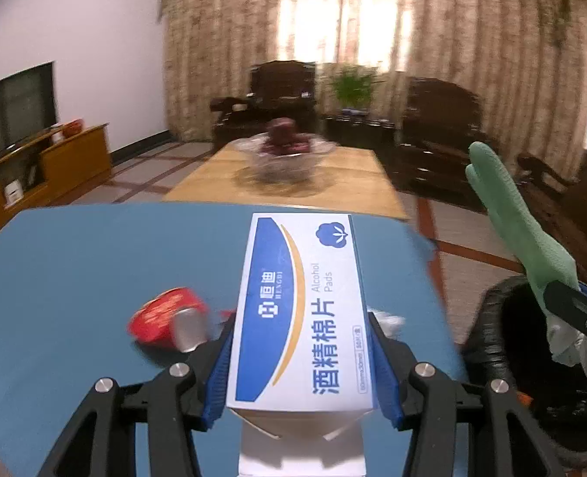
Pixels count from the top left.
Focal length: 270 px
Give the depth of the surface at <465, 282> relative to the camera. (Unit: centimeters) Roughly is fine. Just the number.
108
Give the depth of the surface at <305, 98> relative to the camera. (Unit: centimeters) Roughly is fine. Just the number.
235
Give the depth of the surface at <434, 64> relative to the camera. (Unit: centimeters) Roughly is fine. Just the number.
194
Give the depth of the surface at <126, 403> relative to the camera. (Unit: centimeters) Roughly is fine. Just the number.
6
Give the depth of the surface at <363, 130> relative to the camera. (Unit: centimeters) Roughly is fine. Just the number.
207
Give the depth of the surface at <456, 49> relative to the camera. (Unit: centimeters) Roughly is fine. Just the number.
174
